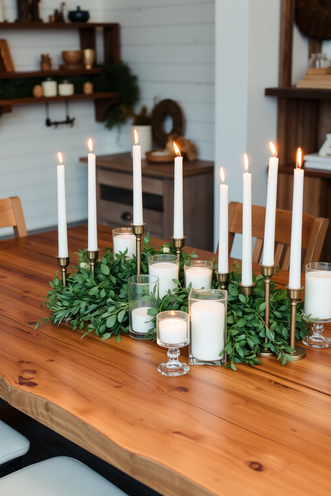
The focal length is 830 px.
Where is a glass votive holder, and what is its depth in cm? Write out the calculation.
Position in the image: (207, 326)
Endpoints: (207, 289), (207, 364)
Apparent size = 364 - 289 = 75 px
Actual size ≈ 15.7 cm
Depth = focal length × actual size / apparent size = 830 × 15.7 / 75 = 173.7 cm
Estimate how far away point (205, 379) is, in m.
1.73
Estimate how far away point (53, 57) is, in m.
5.03
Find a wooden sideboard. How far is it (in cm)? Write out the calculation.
Position in the image: (157, 197)
Endpoints: (80, 159), (213, 211)
Apparent size = √((213 - 80)² + (211 - 159)²) = 143 px
Actual size ≈ 74.4 cm
Depth = focal length × actual size / apparent size = 830 × 74.4 / 143 = 431.8 cm
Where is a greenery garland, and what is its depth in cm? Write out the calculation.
Position in the image: (113, 304)
Endpoints: (49, 282), (307, 326)
Apparent size = √((307 - 49)² + (326 - 282)²) = 262 px
Actual size ≈ 60.7 cm
Depth = focal length × actual size / apparent size = 830 × 60.7 / 262 = 192.3 cm
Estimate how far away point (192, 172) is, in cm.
421.7
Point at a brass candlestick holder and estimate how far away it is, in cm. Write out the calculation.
Position in the image: (268, 278)
Endpoints: (266, 355), (268, 265)
Apparent size = √((268 - 266)² + (355 - 265)²) = 90 px
Actual size ≈ 19.2 cm
Depth = focal length × actual size / apparent size = 830 × 19.2 / 90 = 177.1 cm
